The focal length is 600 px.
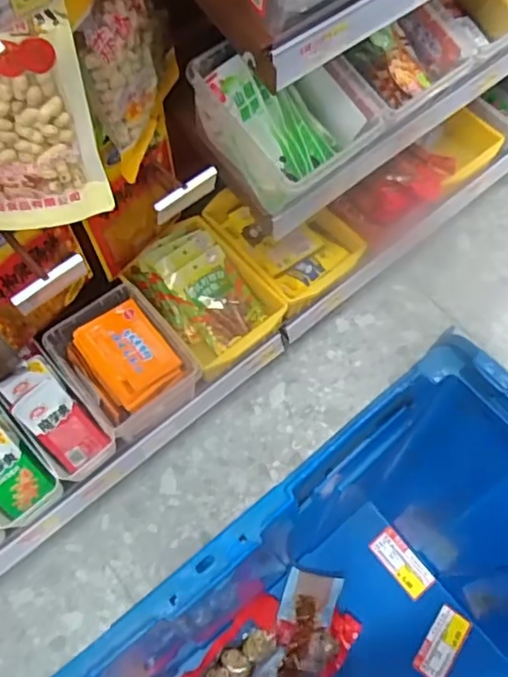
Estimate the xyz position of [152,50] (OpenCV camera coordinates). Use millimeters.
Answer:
(-110, -314, 646)

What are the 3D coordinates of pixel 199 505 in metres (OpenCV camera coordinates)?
(-0.097, 0.299, 1.084)

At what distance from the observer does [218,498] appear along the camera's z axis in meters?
1.091

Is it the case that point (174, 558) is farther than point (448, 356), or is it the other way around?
point (174, 558)

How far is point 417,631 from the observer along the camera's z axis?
0.574 meters

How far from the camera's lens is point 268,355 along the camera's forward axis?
3.404 feet

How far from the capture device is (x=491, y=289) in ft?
4.089

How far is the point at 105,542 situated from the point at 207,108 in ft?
2.465

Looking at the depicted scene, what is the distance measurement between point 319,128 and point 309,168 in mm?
66

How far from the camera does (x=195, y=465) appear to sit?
1.107 m

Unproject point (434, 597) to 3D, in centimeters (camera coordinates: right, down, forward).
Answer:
(17.5, 25.0, 58.5)

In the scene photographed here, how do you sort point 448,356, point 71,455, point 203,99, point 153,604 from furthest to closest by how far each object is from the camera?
1. point 71,455
2. point 203,99
3. point 448,356
4. point 153,604

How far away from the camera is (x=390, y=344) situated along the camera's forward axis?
47.15 inches

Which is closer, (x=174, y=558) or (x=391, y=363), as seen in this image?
(x=174, y=558)

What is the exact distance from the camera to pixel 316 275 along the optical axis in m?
1.026

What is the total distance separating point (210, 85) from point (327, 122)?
154 millimetres

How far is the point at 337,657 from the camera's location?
556 millimetres

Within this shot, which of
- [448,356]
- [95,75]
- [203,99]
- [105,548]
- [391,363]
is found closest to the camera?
[448,356]

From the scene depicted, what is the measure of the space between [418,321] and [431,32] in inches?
22.50

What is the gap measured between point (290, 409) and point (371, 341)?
8.49 inches

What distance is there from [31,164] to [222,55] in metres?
0.279

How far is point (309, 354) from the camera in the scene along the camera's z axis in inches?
46.87
